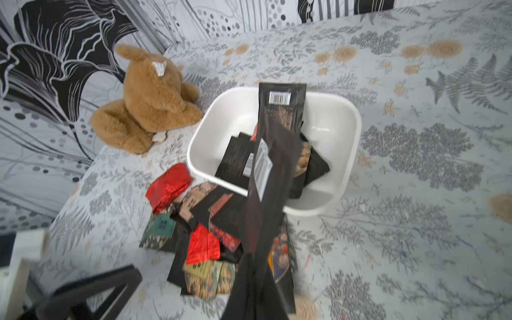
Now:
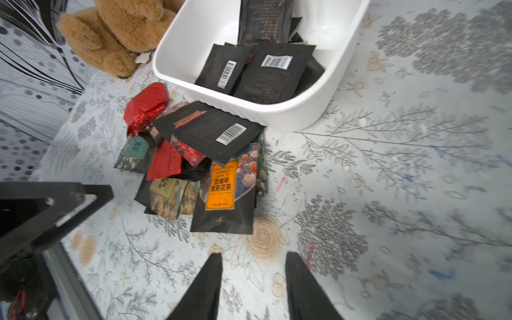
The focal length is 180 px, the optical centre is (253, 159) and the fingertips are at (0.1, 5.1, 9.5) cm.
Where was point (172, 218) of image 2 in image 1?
[210, 298]
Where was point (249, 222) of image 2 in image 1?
[291, 303]
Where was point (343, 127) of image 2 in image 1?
[348, 211]
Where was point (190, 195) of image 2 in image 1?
[226, 275]
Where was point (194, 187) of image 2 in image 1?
[229, 266]
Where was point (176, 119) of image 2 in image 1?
[209, 205]
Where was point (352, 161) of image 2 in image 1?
[360, 240]
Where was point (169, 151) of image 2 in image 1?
[206, 235]
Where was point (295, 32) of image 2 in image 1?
[300, 132]
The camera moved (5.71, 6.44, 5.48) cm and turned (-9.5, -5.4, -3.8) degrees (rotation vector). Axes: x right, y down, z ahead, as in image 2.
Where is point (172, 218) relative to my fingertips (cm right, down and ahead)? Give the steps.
In image 1: (210, 298)
Lens distortion: small
Without the rotation = (210, 298) rotated by (9.5, 5.4, 3.8) degrees = (224, 251)
Shift in x = 224 - 172 = 52 px
Pixels from centre = 224 - 253 = -29 px
Depth = (focal length * move right - pixels from centre * move ahead) / shift = (180 * 5.71 - (-29) * 5.48) / 52 = (1027.8 - (-158.92)) / 52 = 1186.72 / 52 = 22.8 cm
Right of the camera ~ -10.3 cm
Down from the camera ~ 7.0 cm
Offset = (right, down, depth) - fingertips = (-10.3, 7.0, 22.8) - (0.1, 5.1, 9.5) = (-10.4, 1.9, 13.3) cm
Between the fingers? no
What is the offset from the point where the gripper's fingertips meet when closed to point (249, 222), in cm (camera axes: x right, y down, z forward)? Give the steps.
In image 1: (291, 303)
Lens distortion: small
Without the rotation = (291, 303) rotated by (9.5, 5.4, 3.8) degrees = (296, 264)
Shift in x = 296 - 249 = 47 px
Pixels from centre = 296 - 253 = 43 px
Depth = (focal length * move right - pixels from centre * move ahead) / shift = (180 * 5.71 - 43 * 5.48) / 47 = (1027.8 - 235.64) / 47 = 792.16 / 47 = 16.9 cm
Right of the camera ~ -0.4 cm
Down from the camera ~ 5.5 cm
Offset = (right, down, depth) - fingertips = (-0.4, 5.5, 16.9) - (0.1, 5.1, 9.5) = (-0.5, 0.4, 7.4) cm
Between the fingers? no
